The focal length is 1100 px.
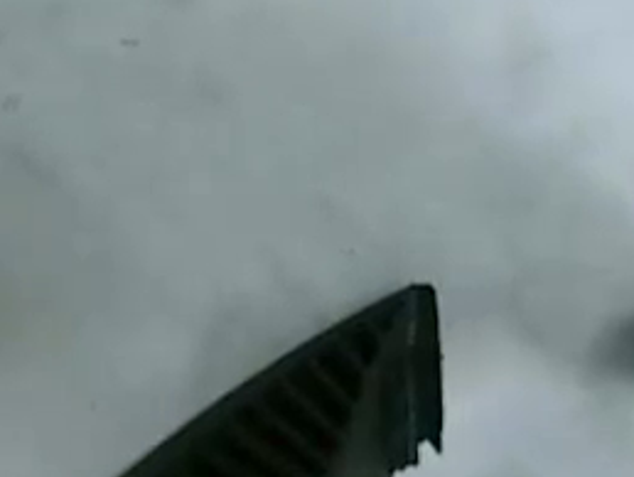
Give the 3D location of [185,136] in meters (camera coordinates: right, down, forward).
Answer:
(-0.016, -0.013, 0.139)

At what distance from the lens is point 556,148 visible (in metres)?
0.13

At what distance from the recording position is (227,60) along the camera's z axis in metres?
0.14

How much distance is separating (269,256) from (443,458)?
0.118 ft

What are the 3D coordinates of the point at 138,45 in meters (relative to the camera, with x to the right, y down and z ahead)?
(-0.021, -0.023, 0.136)

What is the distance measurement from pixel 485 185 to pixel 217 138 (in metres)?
0.03

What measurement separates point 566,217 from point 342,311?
0.03 m

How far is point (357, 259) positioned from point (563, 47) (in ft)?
0.12

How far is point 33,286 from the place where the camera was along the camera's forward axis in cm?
14.9

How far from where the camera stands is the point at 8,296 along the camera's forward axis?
14.9cm

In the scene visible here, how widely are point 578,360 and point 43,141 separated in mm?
72

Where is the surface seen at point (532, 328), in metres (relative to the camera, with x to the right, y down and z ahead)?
(0.027, 0.012, 0.141)

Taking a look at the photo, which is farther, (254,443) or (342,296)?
(342,296)

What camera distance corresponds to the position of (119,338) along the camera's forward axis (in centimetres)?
14.9

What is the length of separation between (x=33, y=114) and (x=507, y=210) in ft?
0.19

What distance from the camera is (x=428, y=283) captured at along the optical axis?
140mm

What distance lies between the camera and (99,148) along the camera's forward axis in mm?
141

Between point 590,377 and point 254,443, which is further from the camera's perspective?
point 590,377

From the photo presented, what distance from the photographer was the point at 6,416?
155mm

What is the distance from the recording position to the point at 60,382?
0.501 feet
